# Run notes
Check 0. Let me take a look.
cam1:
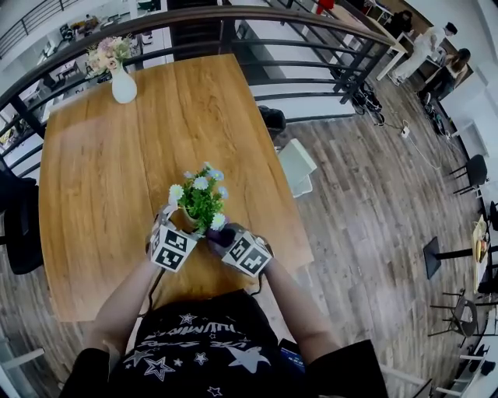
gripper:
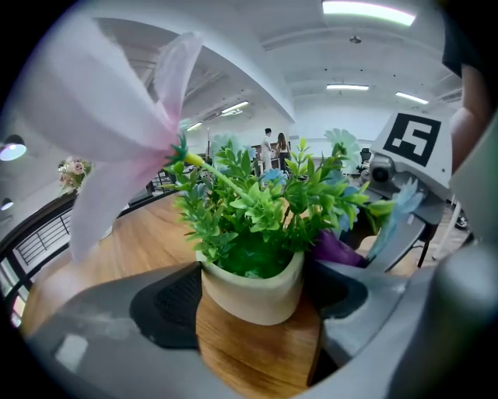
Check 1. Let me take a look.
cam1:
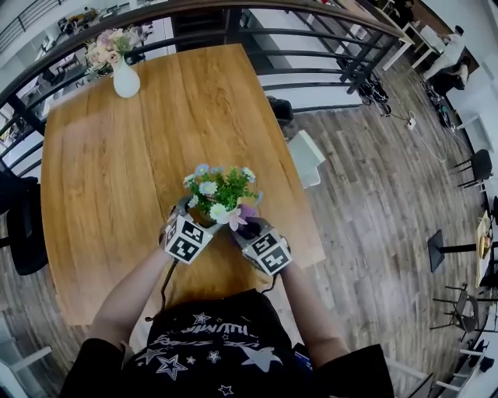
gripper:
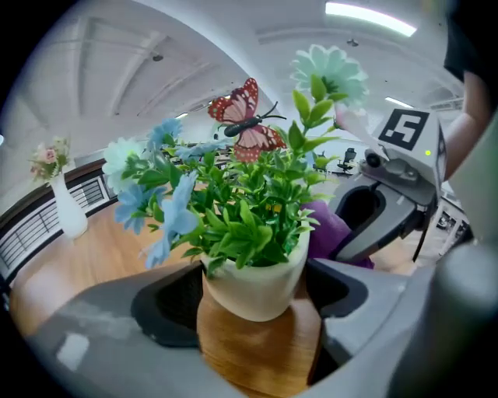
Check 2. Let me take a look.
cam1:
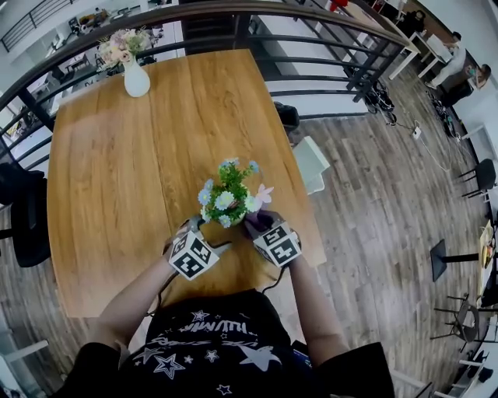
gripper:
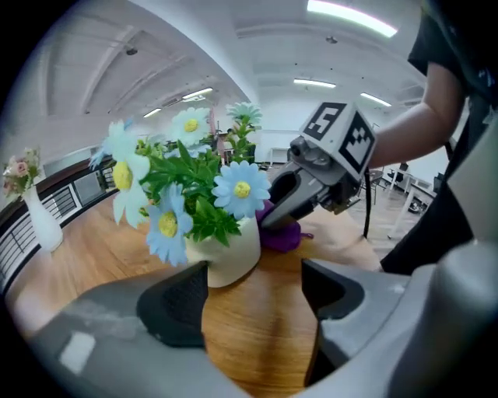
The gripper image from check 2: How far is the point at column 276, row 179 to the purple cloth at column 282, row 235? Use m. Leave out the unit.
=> 0.09
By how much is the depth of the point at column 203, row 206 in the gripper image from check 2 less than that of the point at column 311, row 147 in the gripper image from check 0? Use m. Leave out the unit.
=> 3.75
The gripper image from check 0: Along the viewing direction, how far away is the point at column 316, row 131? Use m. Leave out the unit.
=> 3.53
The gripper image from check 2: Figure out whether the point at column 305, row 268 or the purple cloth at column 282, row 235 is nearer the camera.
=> point at column 305, row 268
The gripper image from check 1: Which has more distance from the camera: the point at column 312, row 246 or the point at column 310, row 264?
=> point at column 312, row 246
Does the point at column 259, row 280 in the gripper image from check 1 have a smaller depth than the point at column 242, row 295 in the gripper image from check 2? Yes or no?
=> Yes
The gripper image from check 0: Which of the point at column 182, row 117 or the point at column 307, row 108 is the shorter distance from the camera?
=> point at column 307, row 108
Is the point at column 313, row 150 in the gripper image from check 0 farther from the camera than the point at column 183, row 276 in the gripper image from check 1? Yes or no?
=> Yes
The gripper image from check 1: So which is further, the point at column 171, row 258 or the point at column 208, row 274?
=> point at column 171, row 258
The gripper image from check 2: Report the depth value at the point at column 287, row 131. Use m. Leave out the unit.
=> 3.93
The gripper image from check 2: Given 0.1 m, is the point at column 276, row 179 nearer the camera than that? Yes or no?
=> No
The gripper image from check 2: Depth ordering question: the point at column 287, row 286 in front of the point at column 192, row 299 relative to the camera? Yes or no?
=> No
